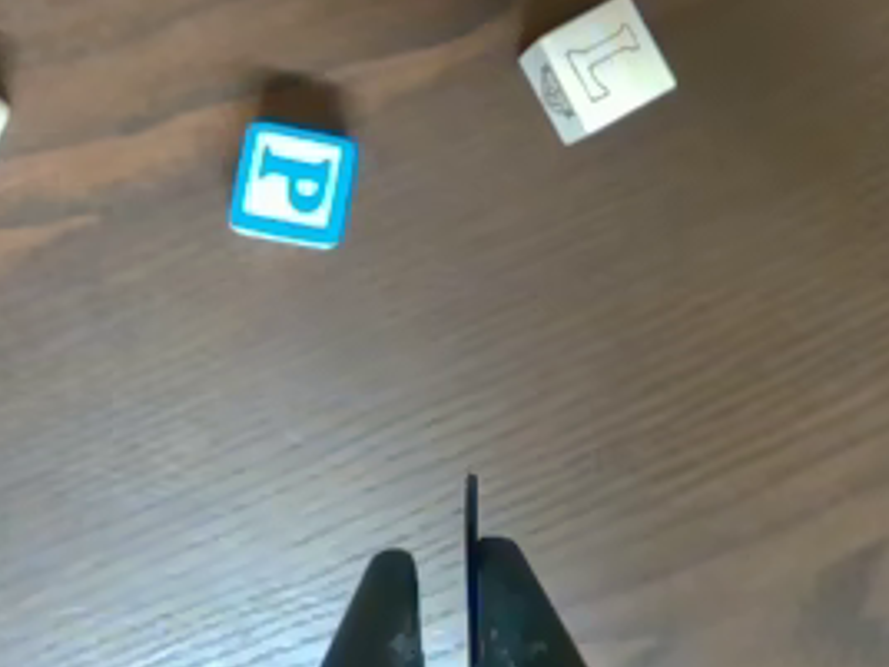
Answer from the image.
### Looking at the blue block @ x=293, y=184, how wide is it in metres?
0.030

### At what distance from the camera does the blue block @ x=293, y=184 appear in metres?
0.293

